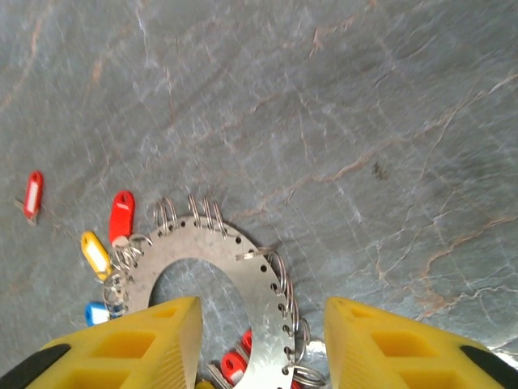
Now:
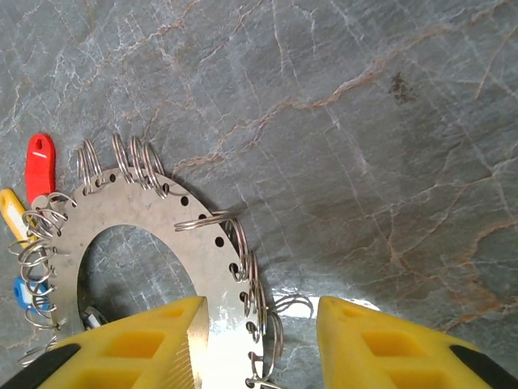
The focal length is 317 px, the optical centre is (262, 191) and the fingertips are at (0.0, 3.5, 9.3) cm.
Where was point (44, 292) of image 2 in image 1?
[119, 312]
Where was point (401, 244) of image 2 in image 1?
[385, 267]
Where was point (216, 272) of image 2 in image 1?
[261, 290]
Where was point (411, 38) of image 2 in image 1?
[382, 144]
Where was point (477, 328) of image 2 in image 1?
[434, 320]
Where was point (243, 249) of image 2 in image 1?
[282, 272]
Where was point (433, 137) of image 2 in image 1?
[399, 200]
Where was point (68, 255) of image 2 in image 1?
[142, 282]
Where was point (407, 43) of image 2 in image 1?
[380, 146]
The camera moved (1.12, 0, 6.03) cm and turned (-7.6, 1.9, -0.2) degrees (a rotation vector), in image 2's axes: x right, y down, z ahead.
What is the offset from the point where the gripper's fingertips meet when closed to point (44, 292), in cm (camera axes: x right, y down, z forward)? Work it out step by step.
Match in image 1: (119, 312)
Lens distortion: small
With the camera's turn undone = (119, 312) rotated by (7.6, -1.9, 0.2) degrees = (112, 267)
Disparity in x = 112 - 44 = 68 px
Pixels from centre = 112 - 262 = -150 px
Depth = (focal length * move right - pixels from centre * move ahead) / disparity = (317 * 1.12 - (-150) * 6.03) / 68 = (355.04 - (-904.5)) / 68 = 1259.54 / 68 = 18.5 cm
Right of the camera = (x - centre x) * depth / focal length = (44 - 262) * 18.5 / 317 = -12.7 cm
Down from the camera = (y - centre y) * depth / focal length = (292 - 191) * 18.5 / 317 = 5.9 cm
From the fingertips = (right, down, depth) - fingertips = (-12.7, 5.9, 18.5) - (0.0, 3.5, 9.3) = (-12.7, 2.4, 9.2) cm
Between the fingers? no
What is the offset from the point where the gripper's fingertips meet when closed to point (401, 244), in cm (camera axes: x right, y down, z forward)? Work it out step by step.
Match in image 1: (385, 267)
Lens distortion: small
With the camera's turn undone = (385, 267) rotated by (7.6, -1.9, 0.2) degrees = (370, 223)
Disparity in x = 370 - 401 = -31 px
Pixels from centre = 370 - 262 = 108 px
Depth = (focal length * move right - pixels from centre * move ahead) / disparity = (317 * 1.12 - 108 * 6.03) / (-31) = (355.04 - 651.24) / (-31) = -296.2 / (-31) = 9.6 cm
Right of the camera = (x - centre x) * depth / focal length = (401 - 262) * 9.6 / 317 = 4.2 cm
Down from the camera = (y - centre y) * depth / focal length = (244 - 191) * 9.6 / 317 = 1.6 cm
From the fingertips = (right, down, depth) - fingertips = (4.2, 1.6, 9.6) - (0.0, 3.5, 9.3) = (4.2, -1.9, 0.3) cm
Between the fingers? maybe
